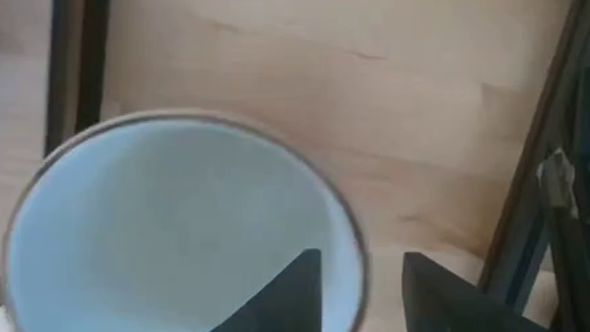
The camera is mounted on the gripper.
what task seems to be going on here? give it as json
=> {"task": "gripper reaching toward the rim of a round container, maybe to pick it up", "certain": false}
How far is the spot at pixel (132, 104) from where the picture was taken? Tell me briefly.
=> Depth: 21.4 cm.
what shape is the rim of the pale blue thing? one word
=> round
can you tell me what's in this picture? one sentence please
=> a close-up from above of a pale bluish round bowl or dish with a brown rim on a light wooden surface, with dark rails at the sides and dark gripper fingers at the bottom.
